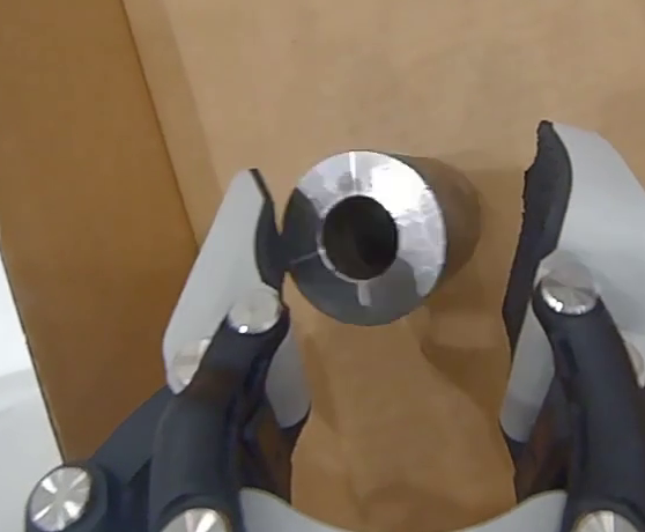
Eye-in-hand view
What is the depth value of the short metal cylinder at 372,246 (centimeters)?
Maybe 12.7 cm.
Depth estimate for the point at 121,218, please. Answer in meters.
0.172 m or so.
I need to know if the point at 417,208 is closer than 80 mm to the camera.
no
